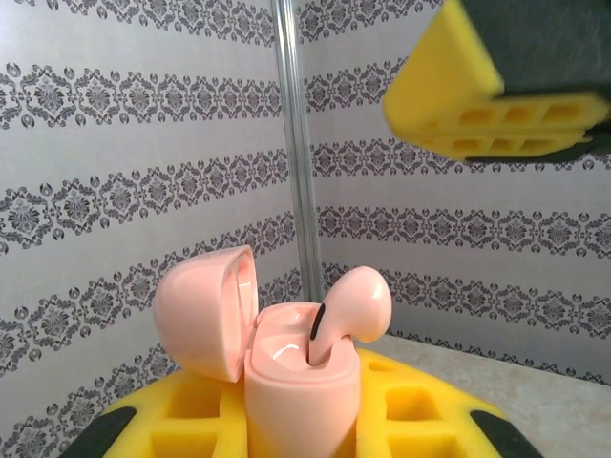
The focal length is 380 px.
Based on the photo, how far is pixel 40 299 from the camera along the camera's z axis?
44.8 cm

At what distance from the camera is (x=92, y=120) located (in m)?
0.485

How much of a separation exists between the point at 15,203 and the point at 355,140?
55.7cm

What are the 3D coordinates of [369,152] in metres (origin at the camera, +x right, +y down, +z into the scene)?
(0.137, -0.155, 0.729)

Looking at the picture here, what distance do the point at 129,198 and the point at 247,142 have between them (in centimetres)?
26.2

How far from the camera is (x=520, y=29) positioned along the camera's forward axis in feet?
0.336

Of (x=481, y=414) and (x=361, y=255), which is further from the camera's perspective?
(x=361, y=255)

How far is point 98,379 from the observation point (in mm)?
510

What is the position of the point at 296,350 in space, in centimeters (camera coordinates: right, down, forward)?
(-0.1, 2.3, 7.1)

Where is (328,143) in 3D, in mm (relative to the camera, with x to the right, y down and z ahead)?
(61, -183, 776)

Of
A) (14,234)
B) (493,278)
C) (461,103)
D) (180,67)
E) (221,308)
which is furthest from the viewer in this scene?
(493,278)

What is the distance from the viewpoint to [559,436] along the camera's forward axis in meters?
0.461

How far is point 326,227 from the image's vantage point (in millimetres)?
836

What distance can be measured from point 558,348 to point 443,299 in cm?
19.7

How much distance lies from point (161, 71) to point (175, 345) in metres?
0.592

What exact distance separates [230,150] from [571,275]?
0.601 m

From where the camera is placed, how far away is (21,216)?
16.86 inches

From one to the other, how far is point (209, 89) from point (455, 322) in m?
0.621

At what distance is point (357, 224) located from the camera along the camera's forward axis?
790 mm

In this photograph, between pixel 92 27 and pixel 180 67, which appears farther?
pixel 180 67

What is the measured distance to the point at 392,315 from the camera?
2.613ft

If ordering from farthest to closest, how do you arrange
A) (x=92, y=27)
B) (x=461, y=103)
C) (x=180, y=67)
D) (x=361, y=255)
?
(x=361, y=255), (x=180, y=67), (x=92, y=27), (x=461, y=103)
